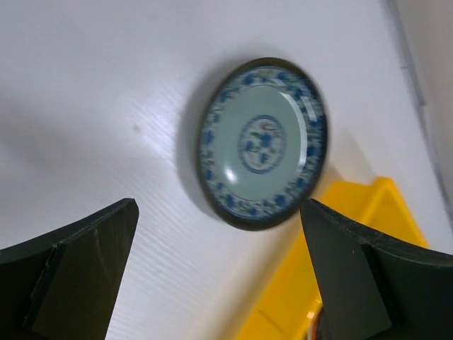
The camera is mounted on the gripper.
<question>Relative to the gripper, how far over to the left or right is the yellow plastic bin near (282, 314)?</question>
<answer>0.058 m right</answer>
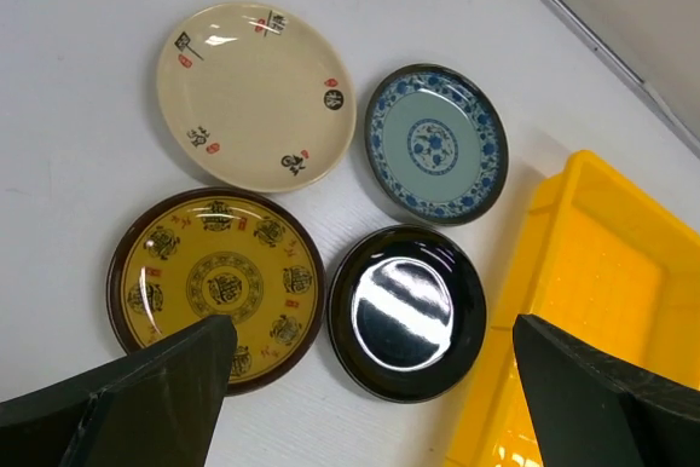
<question>Relative to the gripper, how far over to the left or right is the gold plate near (213, 251)?</question>
<answer>0.125 m left</answer>
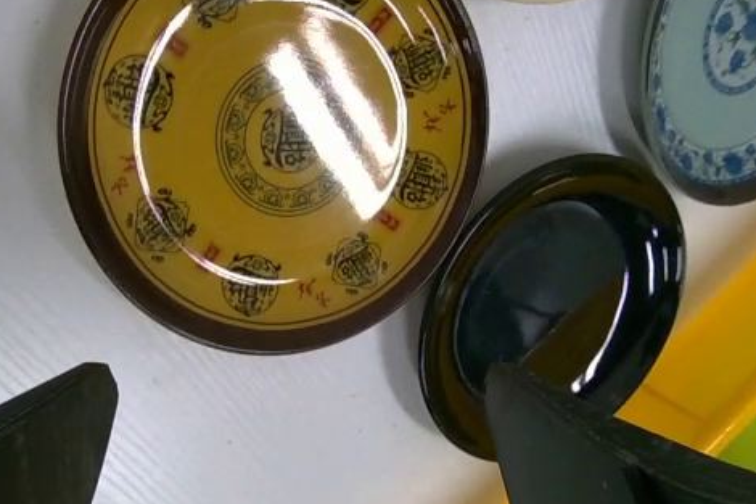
<question>Relative to the gripper, how far over to the left or right is the gold plate near (275, 97)?</question>
<answer>0.009 m left</answer>
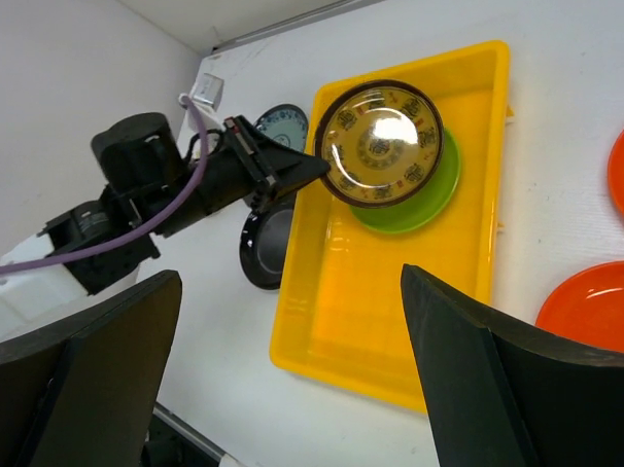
<question>Relative to the gripper, how far over to the left or right is the green plate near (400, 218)?</question>
<answer>0.117 m right</answer>
